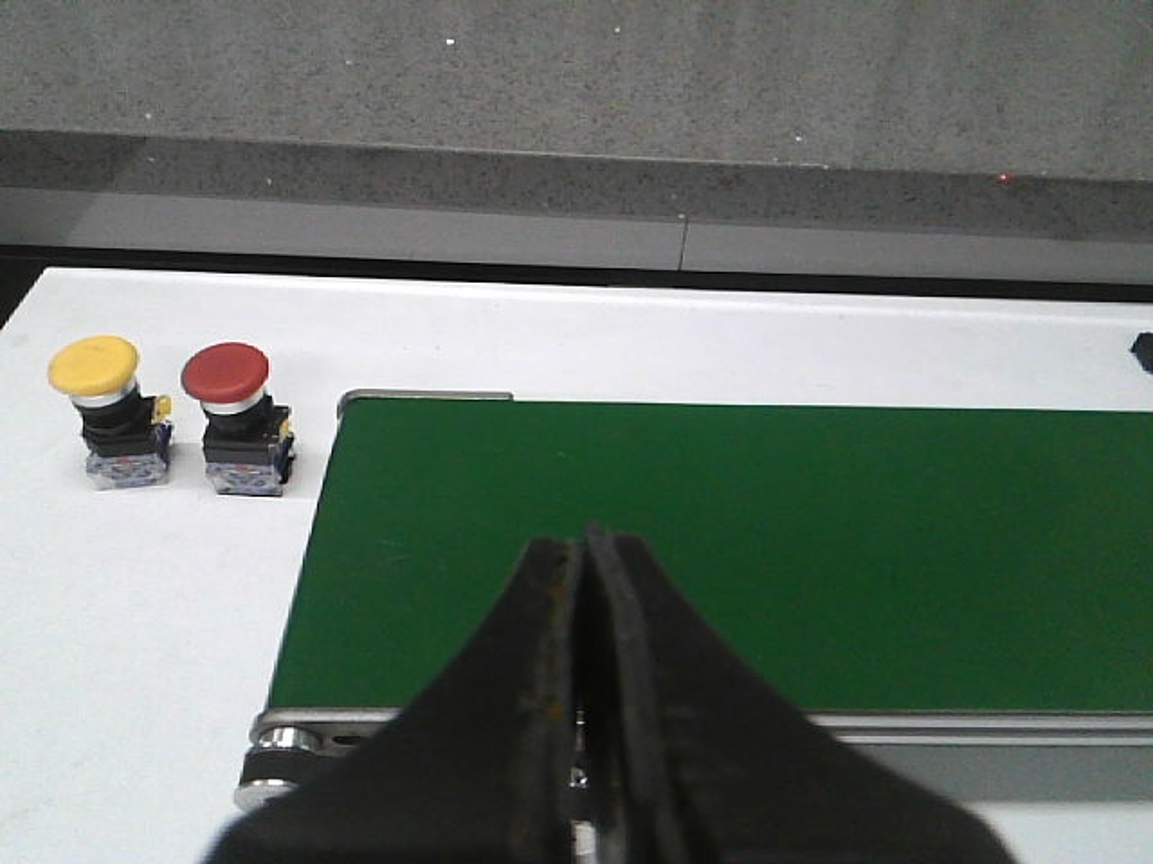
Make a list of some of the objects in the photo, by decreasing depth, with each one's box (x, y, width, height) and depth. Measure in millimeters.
- black plastic part: [77, 387, 80, 70], 426 mm
- black plastic part: [204, 396, 86, 68], 425 mm
- yellow push button: [49, 335, 90, 61], 407 mm
- red push button: [182, 342, 88, 63], 406 mm
- green board: [268, 398, 885, 315], 349 mm
- black plastic part: [209, 529, 802, 335], 106 mm

